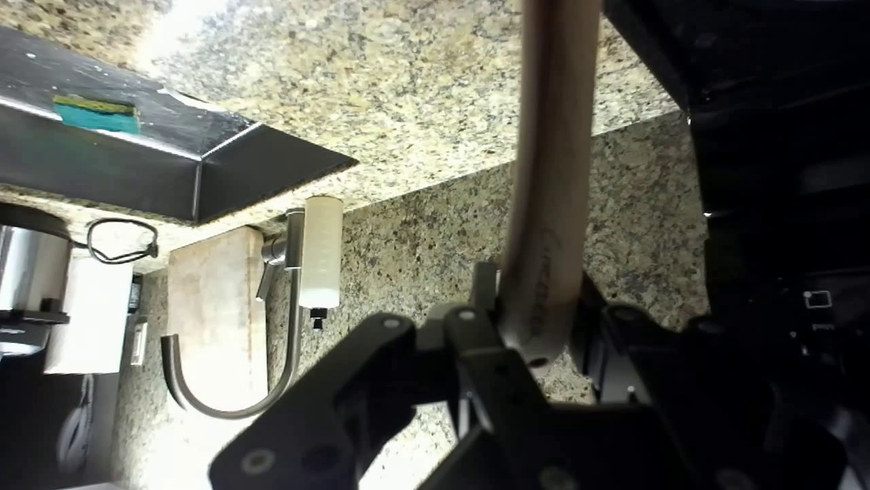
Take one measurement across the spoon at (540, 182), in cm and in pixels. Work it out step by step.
Physical span ≈ 2.0 cm
Edges: (515, 180), (588, 186)
Span in the image = √((588 − 515)² + (186 − 180)²) = 73 px
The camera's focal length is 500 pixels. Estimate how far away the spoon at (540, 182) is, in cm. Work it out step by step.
Depth = focal length × physical span / span in the image = 500 × 2.0 / 73 = 13.7 cm
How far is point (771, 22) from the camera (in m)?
0.318
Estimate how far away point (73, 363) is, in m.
1.207
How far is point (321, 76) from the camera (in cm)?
48.0
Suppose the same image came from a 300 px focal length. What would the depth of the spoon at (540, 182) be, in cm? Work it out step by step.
Depth = focal length × physical span / span in the image = 300 × 2.0 / 73 = 8.2 cm
